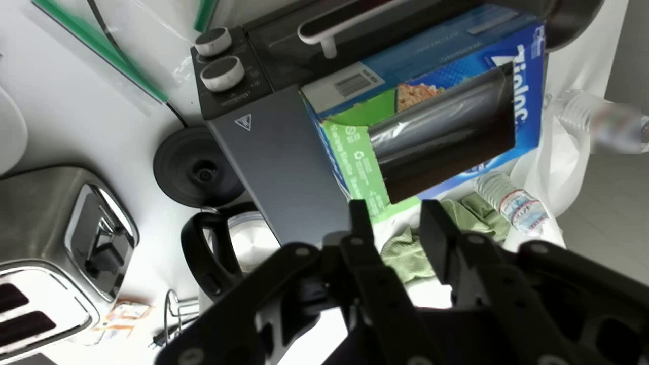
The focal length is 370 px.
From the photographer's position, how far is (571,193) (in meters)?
0.88

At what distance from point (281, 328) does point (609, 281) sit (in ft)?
0.30

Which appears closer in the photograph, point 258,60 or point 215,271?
point 258,60

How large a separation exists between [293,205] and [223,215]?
22.7 centimetres

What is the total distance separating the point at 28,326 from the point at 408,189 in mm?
467

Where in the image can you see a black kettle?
(216, 248)

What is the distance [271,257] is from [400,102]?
0.21 meters

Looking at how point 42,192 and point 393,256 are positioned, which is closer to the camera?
point 42,192

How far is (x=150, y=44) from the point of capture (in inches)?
18.60

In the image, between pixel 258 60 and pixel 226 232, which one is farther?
pixel 226 232

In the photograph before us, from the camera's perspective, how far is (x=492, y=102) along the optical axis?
12.71 inches

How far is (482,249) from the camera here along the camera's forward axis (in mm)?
121

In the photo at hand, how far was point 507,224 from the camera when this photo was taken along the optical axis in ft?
2.48

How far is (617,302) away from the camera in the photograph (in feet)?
0.32

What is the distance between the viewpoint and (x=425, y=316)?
0.09 meters

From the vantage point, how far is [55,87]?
468mm

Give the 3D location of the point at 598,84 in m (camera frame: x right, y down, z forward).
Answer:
(0.528, -0.195, 0.726)

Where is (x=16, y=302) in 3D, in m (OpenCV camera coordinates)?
(-0.345, 0.131, 0.414)
